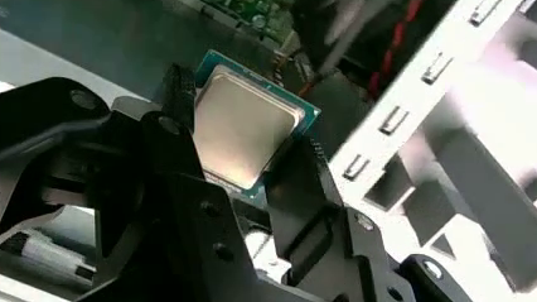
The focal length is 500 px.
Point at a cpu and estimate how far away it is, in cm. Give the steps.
Pixel: (237, 124)
Edges: (212, 173), (265, 78)
Span in pixels = sqrt((265 - 212)**2 + (173 - 78)**2) = 109 px
Real span ~ 3.4 cm
Distance from the camera = focal length * real span / span in pixels = 500 * 3.4 / 109 = 15.6 cm
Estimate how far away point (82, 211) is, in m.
0.219
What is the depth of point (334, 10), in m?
0.224
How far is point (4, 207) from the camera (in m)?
0.095
